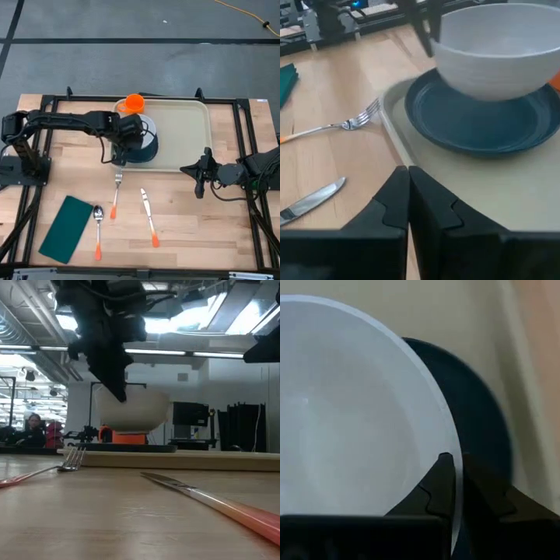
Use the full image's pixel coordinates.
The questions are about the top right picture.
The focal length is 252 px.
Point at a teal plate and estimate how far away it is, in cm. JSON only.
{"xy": [488, 117], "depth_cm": 34.1}
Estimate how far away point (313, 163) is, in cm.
33.7
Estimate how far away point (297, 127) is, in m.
0.395
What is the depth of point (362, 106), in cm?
41.4
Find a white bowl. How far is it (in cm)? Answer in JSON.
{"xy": [506, 47], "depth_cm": 31.6}
